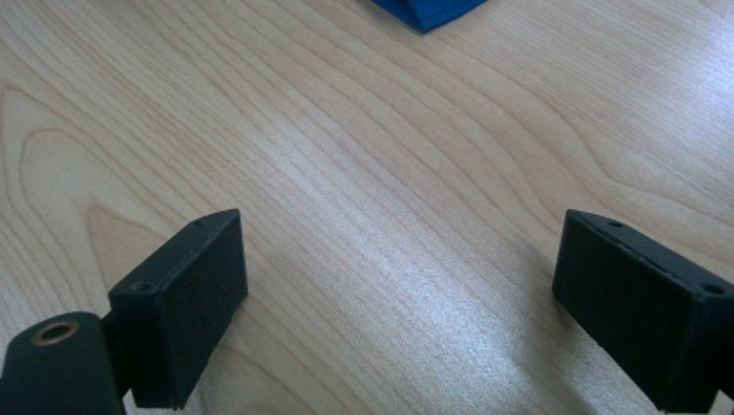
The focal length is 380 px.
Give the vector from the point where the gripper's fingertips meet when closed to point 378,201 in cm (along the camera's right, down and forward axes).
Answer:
(-0.5, -1.0, 0.1)

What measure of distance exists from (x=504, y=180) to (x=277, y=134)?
0.075 metres

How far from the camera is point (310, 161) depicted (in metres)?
0.121

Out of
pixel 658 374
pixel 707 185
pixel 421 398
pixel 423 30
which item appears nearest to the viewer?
pixel 658 374

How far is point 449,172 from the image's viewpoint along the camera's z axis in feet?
0.387

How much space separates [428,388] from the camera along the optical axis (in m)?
0.090

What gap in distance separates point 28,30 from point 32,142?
0.199 ft

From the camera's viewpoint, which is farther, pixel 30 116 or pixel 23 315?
pixel 30 116

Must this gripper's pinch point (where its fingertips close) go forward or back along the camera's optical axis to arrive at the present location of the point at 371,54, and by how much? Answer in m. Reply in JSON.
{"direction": "forward", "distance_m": 0.031}

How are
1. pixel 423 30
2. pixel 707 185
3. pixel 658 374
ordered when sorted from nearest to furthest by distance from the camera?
pixel 658 374 → pixel 707 185 → pixel 423 30

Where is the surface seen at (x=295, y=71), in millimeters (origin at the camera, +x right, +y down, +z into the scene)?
(-26, -51, 139)

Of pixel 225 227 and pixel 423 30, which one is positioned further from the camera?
pixel 423 30

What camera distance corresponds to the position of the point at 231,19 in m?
0.153

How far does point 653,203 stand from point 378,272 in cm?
8.5

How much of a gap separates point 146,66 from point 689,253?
18.9 centimetres

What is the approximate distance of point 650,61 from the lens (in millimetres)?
140

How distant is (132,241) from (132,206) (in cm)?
1.2

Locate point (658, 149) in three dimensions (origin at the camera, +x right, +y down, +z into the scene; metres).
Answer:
(0.095, -0.019, 0.121)

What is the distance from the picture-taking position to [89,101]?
13.4cm

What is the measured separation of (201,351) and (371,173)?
0.069 metres

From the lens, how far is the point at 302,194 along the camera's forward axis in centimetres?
11.5

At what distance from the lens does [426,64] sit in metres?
0.140

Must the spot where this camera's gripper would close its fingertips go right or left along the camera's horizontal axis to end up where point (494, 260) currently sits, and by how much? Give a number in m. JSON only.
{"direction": "right", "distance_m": 0.027}

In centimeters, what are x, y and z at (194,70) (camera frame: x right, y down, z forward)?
(-6.4, -5.2, 14.0)

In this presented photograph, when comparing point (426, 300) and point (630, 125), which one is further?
point (630, 125)

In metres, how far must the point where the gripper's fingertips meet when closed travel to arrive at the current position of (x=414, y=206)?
0.010

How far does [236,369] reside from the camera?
0.093 metres
